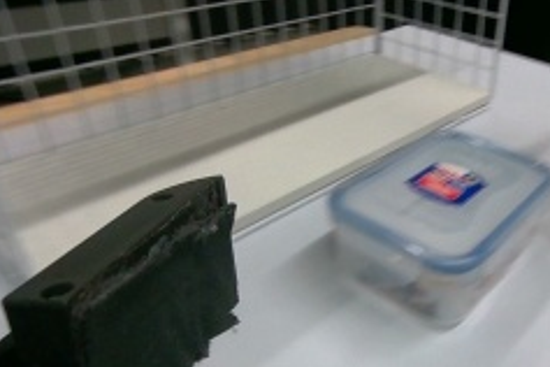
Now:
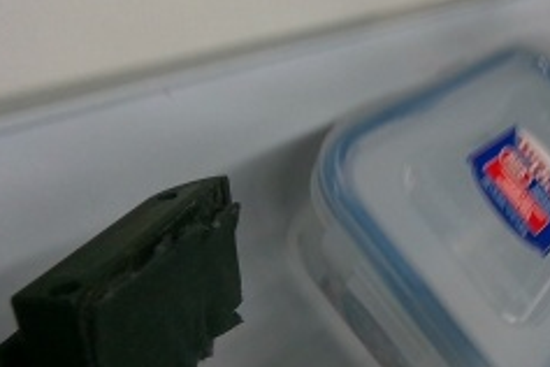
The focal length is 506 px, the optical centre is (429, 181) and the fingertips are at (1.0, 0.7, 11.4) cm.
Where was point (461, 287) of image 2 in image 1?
[411, 226]
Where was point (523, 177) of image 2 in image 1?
[441, 180]
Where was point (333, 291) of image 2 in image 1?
[365, 275]
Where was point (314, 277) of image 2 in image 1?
[356, 277]
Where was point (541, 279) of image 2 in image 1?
[462, 215]
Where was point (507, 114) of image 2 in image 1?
[430, 160]
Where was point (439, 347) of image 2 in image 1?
[404, 249]
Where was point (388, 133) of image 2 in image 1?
[361, 184]
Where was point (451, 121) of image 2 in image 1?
[395, 171]
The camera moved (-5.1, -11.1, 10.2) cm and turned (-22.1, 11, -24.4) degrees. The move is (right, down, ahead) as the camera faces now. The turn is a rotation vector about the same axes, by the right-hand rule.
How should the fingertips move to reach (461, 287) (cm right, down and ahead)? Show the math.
Match in image 1: (411, 226)
Lens distortion: small
Corrected for the turn = (411, 226) rotated by (22.1, -11, 24.4) degrees = (336, -4)
Disparity in y = -4 - 287 = -291 px
Pixels from centre = -4 - 181 = -185 px
Depth = (focal length · move down - pixels from centre · move ahead) / disparity = (506 · (-11.1) - (-185) · 10.2) / (-291) = (-5616.6 - (-1887)) / (-291) = -3729.6 / (-291) = 12.8 cm
Right of the camera = (x - centre x) · depth / focal length = (461 - 429) · 12.8 / 506 = 0.8 cm
Down from the camera = (y - centre y) · depth / focal length = (287 - 181) · 12.8 / 506 = 2.7 cm
From the fingertips = (right, down, depth) - fingertips = (0.8, 2.7, 12.8) - (1.0, 0.7, 11.4) = (-0.2, 2.0, 1.4) cm
If I closed now, would that point be between the fingertips? no
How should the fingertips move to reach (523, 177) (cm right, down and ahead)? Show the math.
Match in image 1: (441, 180)
Lens distortion: small
Corrected for the turn = (441, 180) rotated by (22.1, -11, 24.4) degrees = (385, -37)
Disparity in y = -37 - 177 = -214 px
Pixels from centre = -37 - 181 = -218 px
Depth = (focal length · move down - pixels from centre · move ahead) / disparity = (506 · (-11.1) - (-218) · 10.2) / (-214) = (-5616.6 - (-2223.6)) / (-214) = -3393 / (-214) = 15.9 cm
Right of the camera = (x - centre x) · depth / focal length = (523 - 429) · 15.9 / 506 = 3.0 cm
Down from the camera = (y - centre y) · depth / focal length = (177 - 181) · 15.9 / 506 = -0.1 cm
From the fingertips = (right, down, depth) - fingertips = (3.0, -0.1, 15.9) - (1.0, 0.7, 11.4) = (2.0, -0.8, 4.5) cm
If I closed now, would that point be between the fingertips? no
